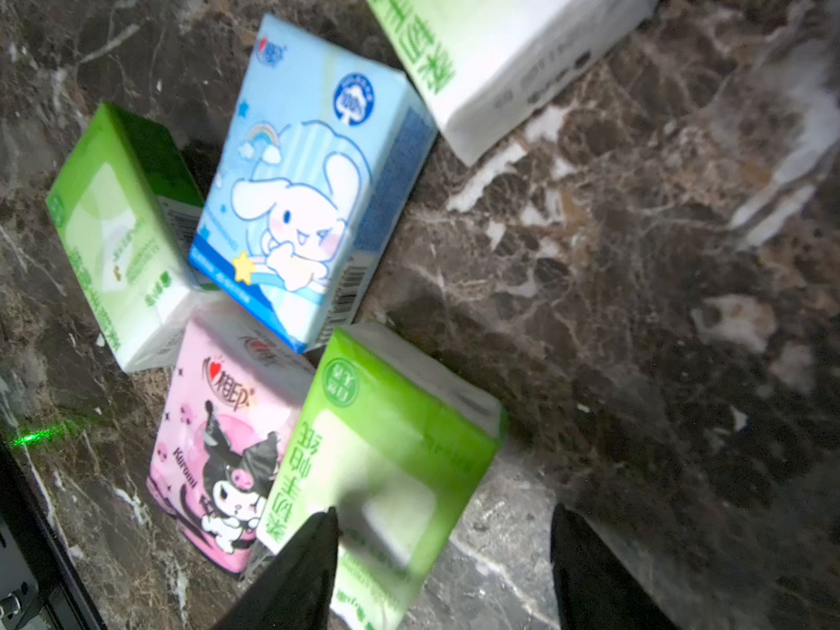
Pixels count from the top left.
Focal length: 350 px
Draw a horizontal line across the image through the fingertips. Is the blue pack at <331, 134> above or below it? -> above
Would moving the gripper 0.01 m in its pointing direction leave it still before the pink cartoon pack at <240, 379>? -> yes
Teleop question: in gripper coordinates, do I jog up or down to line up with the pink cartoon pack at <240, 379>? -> up
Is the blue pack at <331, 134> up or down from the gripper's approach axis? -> up
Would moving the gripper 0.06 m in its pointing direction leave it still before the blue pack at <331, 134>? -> no
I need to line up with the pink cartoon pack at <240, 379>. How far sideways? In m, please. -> 0.060 left
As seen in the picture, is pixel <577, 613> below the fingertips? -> yes
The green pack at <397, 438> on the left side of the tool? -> yes
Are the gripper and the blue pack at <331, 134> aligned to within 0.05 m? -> no
